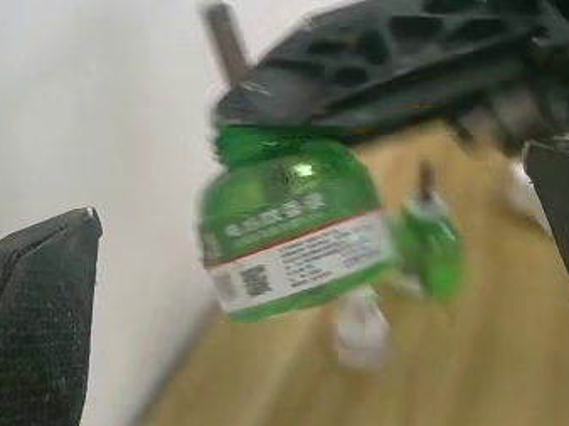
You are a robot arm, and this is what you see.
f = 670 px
farther target (the spot at pixel (81,255), the spot at pixel (234,122)) = the spot at pixel (234,122)
depth offset the spot at pixel (88,27) relative to the spot at pixel (384,61) = 8.3 cm
how much farther the spot at pixel (500,337) is than the spot at pixel (345,66) = 18.9 cm
